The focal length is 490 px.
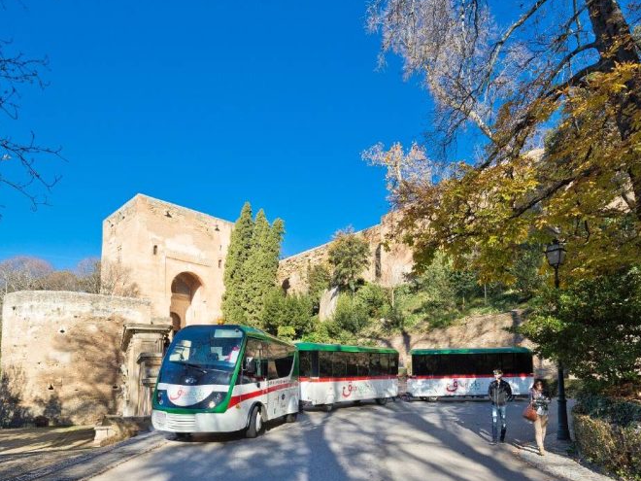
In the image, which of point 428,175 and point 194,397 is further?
point 428,175

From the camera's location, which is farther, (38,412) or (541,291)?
(38,412)

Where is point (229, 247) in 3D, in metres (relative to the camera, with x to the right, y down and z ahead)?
(-8.02, 0.61, 43.53)

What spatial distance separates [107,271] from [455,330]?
26.9 meters

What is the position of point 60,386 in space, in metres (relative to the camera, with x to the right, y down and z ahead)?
(-13.14, 7.38, 25.20)

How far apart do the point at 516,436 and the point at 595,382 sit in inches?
117

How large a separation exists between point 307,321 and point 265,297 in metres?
5.37

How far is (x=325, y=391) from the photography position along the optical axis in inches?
669

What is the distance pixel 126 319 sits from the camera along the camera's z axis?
1082 inches

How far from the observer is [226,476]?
6783mm

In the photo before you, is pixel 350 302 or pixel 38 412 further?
pixel 350 302

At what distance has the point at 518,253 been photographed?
35.1 feet

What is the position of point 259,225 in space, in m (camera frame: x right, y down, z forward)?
(-5.36, -1.28, 43.49)

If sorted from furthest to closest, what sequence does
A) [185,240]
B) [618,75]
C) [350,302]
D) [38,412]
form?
[185,240] → [350,302] → [38,412] → [618,75]

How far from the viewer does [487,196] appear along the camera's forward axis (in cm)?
889

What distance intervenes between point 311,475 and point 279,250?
36.2m

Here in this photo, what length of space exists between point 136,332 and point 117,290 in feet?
75.4

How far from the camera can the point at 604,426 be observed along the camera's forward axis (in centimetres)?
698

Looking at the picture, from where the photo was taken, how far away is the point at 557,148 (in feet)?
31.5

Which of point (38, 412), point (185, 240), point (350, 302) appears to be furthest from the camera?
point (185, 240)

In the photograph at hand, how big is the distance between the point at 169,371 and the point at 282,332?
26.0 metres

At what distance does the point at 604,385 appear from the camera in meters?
8.23

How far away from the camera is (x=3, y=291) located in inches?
1444
